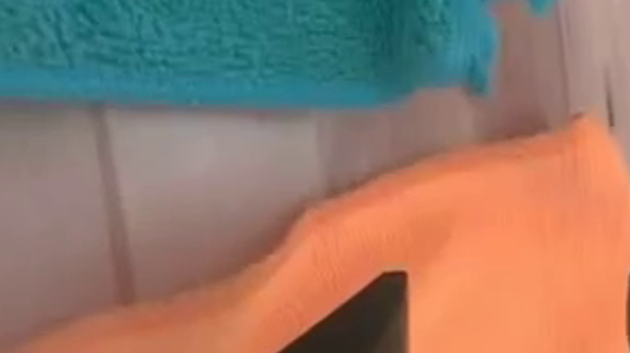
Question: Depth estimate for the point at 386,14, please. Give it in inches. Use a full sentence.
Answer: In camera coordinates, the point at 386,14 has a depth of 6.3 inches.

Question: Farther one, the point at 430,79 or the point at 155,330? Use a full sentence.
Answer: Of the pair the point at 430,79 and the point at 155,330, the one farther out is the point at 430,79.

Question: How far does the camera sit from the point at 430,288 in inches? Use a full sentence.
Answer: The distance between the lens and the point at 430,288 is 6.7 inches.

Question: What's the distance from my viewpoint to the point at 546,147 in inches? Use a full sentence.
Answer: In this image, the depth of the point at 546,147 is roughly 7.0 inches.

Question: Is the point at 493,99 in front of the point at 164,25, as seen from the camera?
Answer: no

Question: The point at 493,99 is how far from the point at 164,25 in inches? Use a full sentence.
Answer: The straight-line distance between the point at 164,25 and the point at 493,99 is 3.4 inches.

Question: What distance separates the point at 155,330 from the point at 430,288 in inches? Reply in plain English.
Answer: Straight-line distance, the point at 155,330 to the point at 430,288: 2.5 inches.

